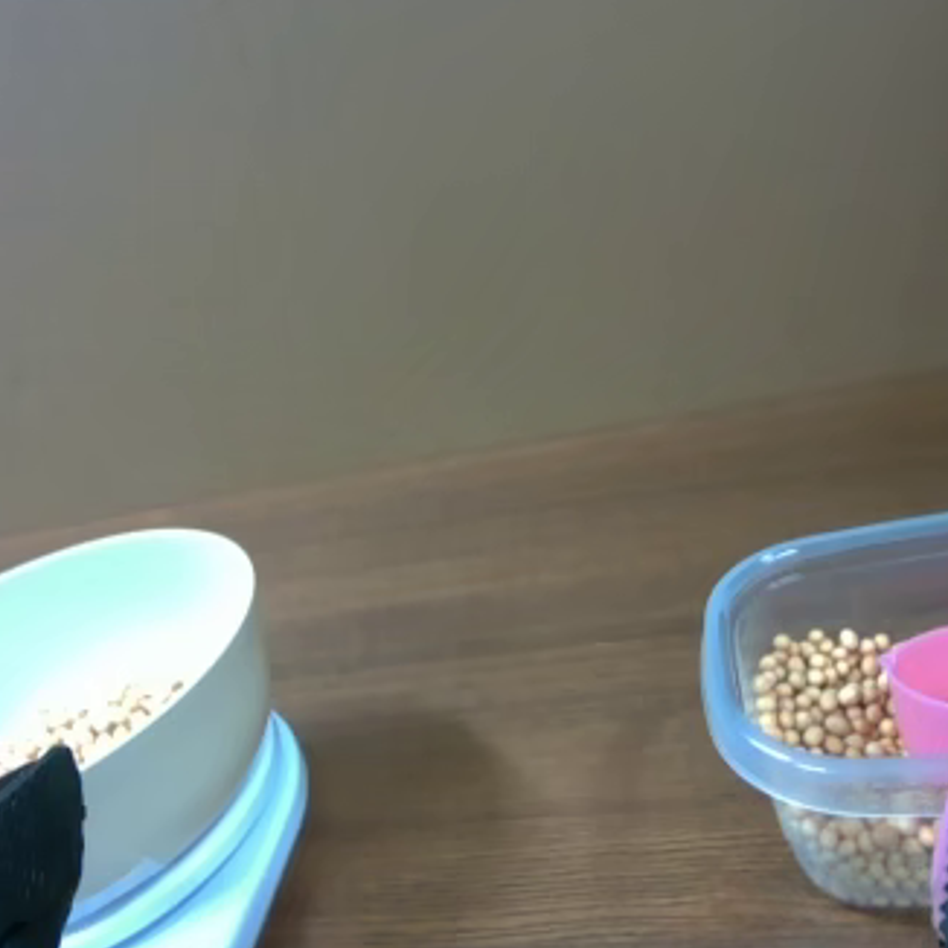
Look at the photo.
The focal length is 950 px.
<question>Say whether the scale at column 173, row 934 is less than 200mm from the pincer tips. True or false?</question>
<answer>false</answer>
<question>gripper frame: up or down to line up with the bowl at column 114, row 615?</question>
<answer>down</answer>
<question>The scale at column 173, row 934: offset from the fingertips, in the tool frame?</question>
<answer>left by 119mm, down by 191mm, forward by 139mm</answer>
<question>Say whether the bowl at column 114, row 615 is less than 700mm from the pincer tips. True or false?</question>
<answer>true</answer>
